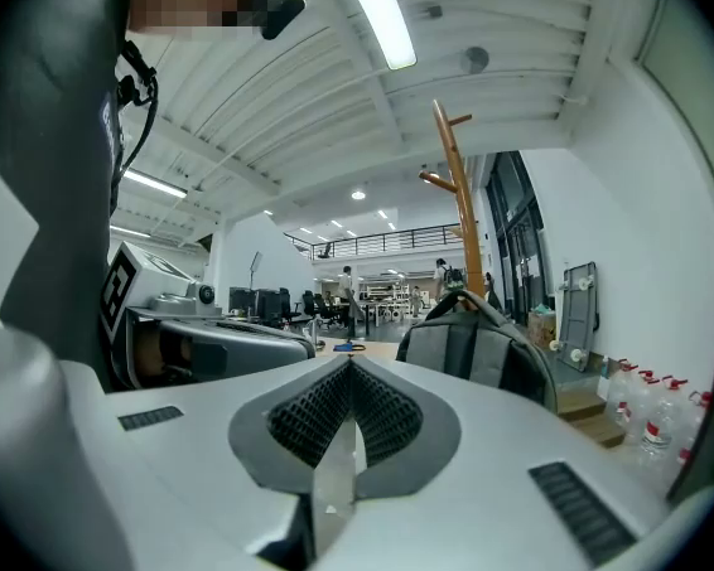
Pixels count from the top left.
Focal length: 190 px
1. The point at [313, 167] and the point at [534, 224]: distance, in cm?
413.4 centimetres
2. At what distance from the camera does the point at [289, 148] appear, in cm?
184.8 centimetres
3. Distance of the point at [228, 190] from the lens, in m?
2.559 metres
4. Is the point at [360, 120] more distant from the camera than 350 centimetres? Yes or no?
no
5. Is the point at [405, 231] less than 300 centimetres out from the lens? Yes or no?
no
